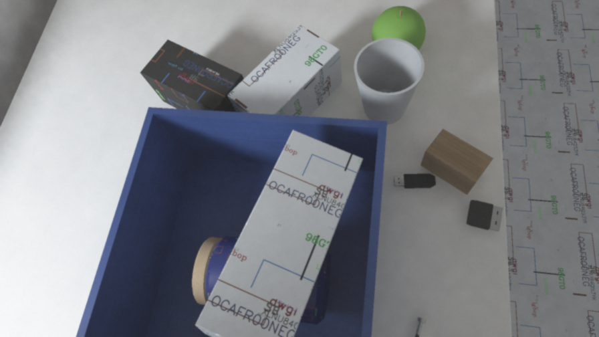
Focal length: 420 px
The estimated depth of the block located at 455,161 from the camera is 470 millimetres.
The z-distance from the camera to point 331,311 is 464 millimetres.
The distance between the lens and the box located at 291,77 is 507 millimetres.
The distance from the camera to point 278,150 is 502 millimetres.
